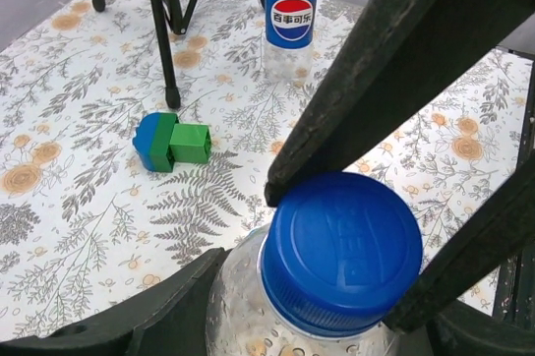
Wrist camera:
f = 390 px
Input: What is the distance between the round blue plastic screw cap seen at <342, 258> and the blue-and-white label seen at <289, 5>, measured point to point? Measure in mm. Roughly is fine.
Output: 429 mm.
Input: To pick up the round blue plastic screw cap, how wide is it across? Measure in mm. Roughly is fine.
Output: 27 mm.
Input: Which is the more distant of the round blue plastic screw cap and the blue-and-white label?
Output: The blue-and-white label.
